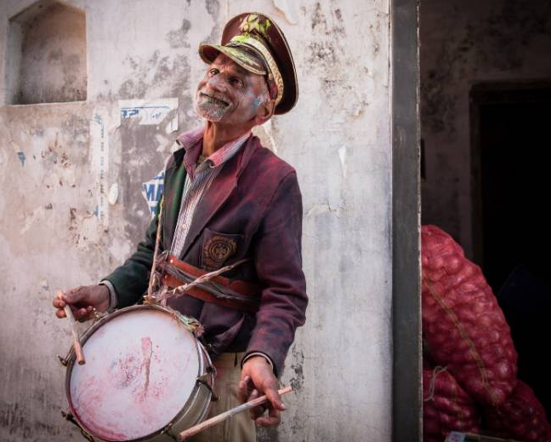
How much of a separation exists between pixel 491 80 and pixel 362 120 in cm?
345

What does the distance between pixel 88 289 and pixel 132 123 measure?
137 centimetres

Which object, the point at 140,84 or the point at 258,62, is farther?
the point at 140,84

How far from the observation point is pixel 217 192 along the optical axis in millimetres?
2125

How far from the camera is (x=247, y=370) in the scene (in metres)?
1.79

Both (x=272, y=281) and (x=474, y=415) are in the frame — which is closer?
(x=272, y=281)

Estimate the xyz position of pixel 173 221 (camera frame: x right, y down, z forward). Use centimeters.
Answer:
(-40, 0, 224)

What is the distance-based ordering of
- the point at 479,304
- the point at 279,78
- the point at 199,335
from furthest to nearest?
the point at 479,304 → the point at 279,78 → the point at 199,335

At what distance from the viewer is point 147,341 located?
1914 millimetres

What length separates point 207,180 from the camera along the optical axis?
2.19 meters

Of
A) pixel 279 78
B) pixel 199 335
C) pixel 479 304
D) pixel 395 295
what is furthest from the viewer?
pixel 479 304

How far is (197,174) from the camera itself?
2199 millimetres

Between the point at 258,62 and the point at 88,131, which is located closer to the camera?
the point at 258,62

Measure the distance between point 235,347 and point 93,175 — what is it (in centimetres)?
173

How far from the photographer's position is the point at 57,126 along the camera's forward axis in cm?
340

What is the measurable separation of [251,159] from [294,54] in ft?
3.59

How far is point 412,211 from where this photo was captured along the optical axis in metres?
2.93

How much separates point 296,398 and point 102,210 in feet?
5.07

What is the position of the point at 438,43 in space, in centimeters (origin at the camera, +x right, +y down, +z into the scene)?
(171, -187, 599)

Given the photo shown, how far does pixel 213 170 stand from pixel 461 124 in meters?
4.43

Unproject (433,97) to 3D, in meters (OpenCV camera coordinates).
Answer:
(1.66, -1.30, 6.01)

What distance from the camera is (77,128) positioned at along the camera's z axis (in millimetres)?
3372

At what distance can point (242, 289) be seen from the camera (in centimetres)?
213
